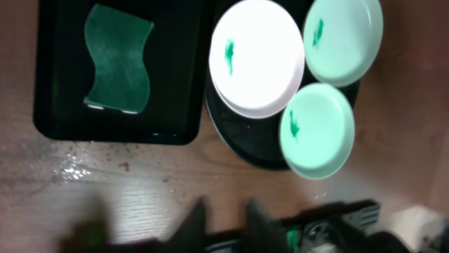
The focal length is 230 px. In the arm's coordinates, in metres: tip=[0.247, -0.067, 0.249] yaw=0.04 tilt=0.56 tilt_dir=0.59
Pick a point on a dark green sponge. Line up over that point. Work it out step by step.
Dark green sponge: at (117, 31)
Where the gripper would land: (139, 121)
Gap right in the image: about -0.023 m
Gap up in the image: about 0.112 m
Image right, in the arm's axes = (cos(yaw), sin(yaw)) = (cos(0.04), sin(0.04)) = (0.999, 0.040)
Image up, in the arm's axes = (-sin(yaw), cos(yaw)) = (-0.040, 0.999)
Move = gap right * image right + gap up * image up = -0.023 * (0.999, 0.040) + 0.112 * (-0.040, 0.999) = (-0.027, 0.111) m
New position = tip + move = (0.247, -0.067) + (-0.027, 0.111) = (0.220, 0.044) m
Distance to move = sqrt((-0.027)^2 + 0.111^2) = 0.114 m
Lined up to begin with (within 0.02 m)? 0.114 >= 0.02, so no
